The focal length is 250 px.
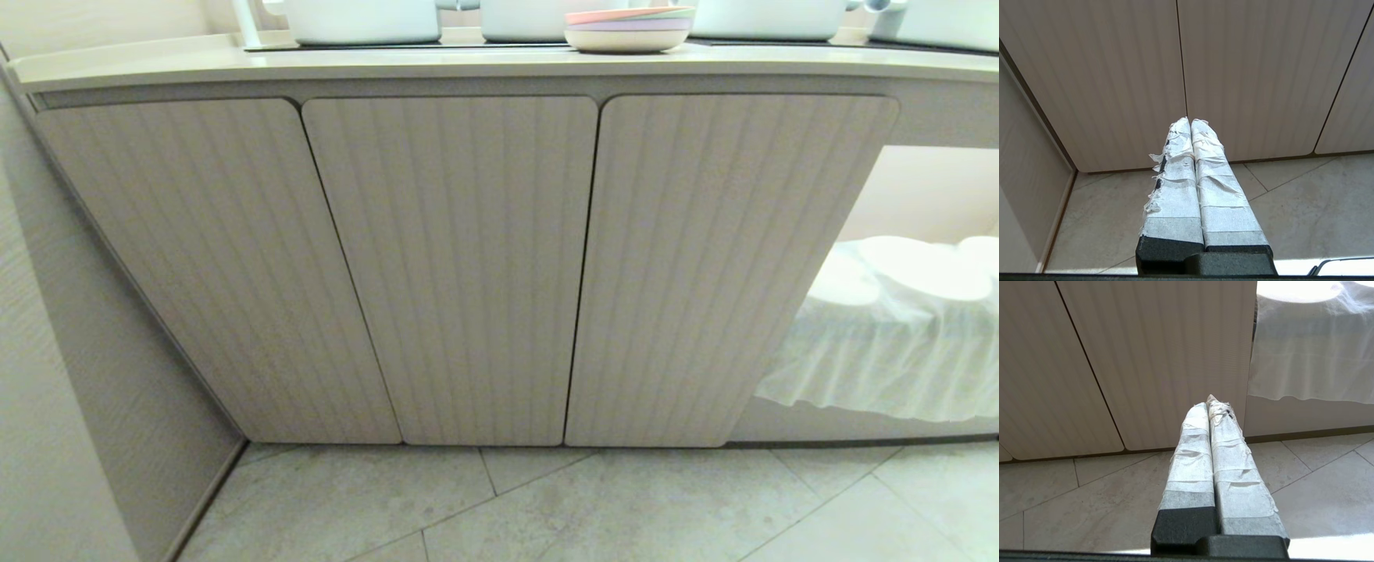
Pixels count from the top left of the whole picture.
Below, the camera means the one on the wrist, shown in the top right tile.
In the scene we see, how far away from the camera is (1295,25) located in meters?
0.577

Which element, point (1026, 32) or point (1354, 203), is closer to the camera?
point (1026, 32)

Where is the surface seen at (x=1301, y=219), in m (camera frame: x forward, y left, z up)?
(0.779, -0.347, -0.239)

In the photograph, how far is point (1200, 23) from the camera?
55.6 centimetres

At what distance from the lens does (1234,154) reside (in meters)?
0.877

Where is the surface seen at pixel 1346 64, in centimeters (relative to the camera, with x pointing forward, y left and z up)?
(65.6, -39.9, 18.9)

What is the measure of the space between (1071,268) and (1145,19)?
0.701 m

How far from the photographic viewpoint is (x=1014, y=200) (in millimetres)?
594

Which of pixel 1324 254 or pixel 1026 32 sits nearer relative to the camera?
pixel 1026 32

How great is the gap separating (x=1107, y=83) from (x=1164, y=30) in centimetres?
20.2

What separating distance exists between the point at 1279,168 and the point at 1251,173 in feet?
0.337

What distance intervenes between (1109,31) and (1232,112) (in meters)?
0.395

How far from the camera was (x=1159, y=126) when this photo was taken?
2.529 feet

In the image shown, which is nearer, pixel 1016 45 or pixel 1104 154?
pixel 1016 45

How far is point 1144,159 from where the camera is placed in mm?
879

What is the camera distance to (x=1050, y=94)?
0.650 m

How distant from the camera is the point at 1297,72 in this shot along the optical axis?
2.182ft
